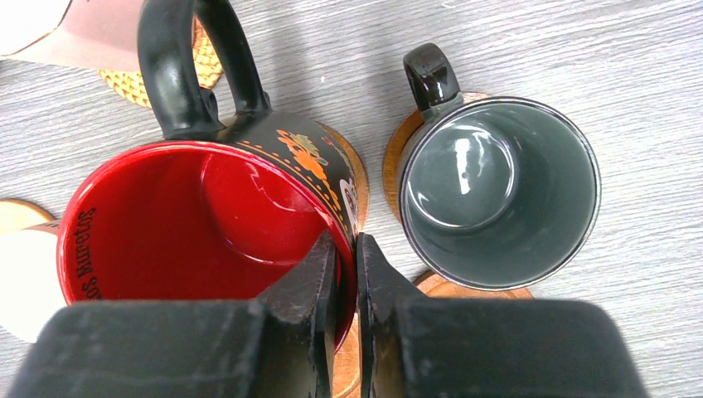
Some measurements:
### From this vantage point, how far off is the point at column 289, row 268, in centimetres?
19.9

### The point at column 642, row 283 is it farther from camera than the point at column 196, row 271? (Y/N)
Y

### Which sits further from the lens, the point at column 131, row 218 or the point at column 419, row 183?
point at column 419, row 183

